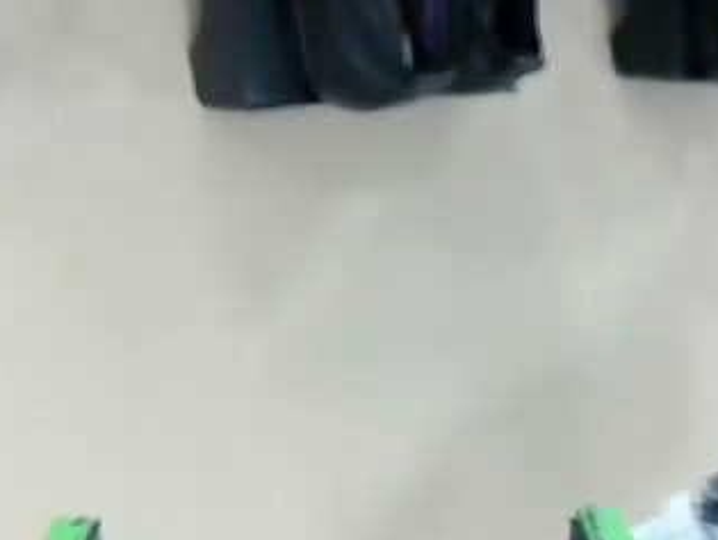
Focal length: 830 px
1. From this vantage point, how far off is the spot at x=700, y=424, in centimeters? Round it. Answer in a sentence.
The z-distance from the camera to the spot at x=700, y=424 is 79 cm.
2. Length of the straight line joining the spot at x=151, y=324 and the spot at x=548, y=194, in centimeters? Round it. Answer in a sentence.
The spot at x=548, y=194 lies at a distance from the spot at x=151, y=324 of about 35 cm.
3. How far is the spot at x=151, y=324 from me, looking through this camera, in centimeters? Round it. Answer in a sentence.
The distance between the lens and the spot at x=151, y=324 is 49 cm.
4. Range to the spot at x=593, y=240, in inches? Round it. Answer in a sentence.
The spot at x=593, y=240 lies at roughly 28 in from the camera.
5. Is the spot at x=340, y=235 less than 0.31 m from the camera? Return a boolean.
False
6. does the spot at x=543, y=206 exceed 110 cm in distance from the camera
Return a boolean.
False
